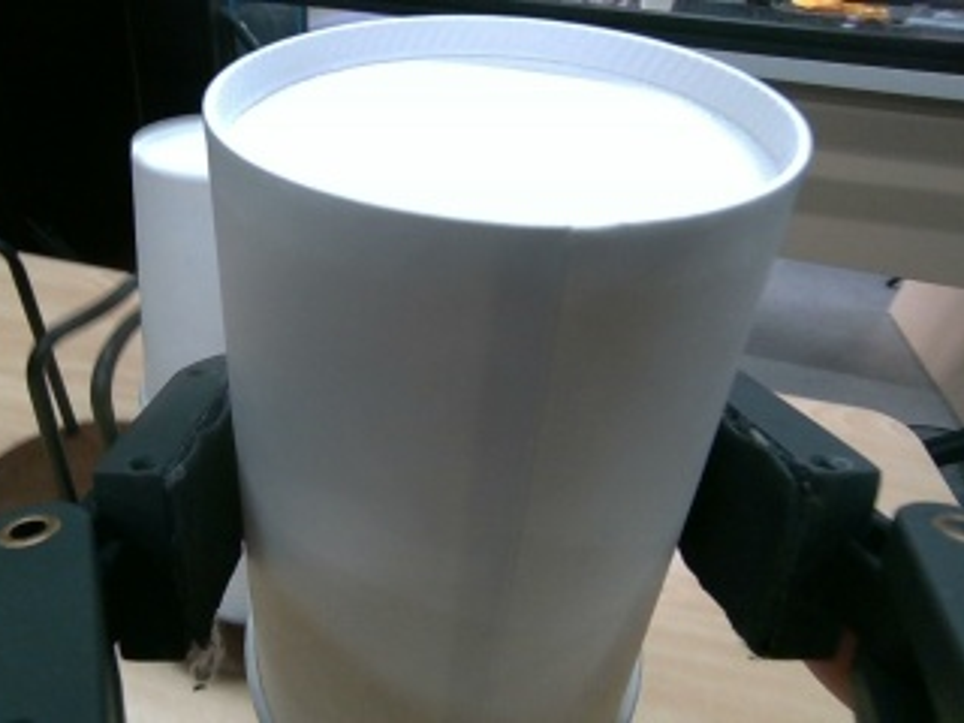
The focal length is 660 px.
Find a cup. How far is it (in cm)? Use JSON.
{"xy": [486, 375], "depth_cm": 5.2}
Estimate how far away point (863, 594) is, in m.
0.066
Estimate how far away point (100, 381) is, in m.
0.215
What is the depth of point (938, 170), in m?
1.246
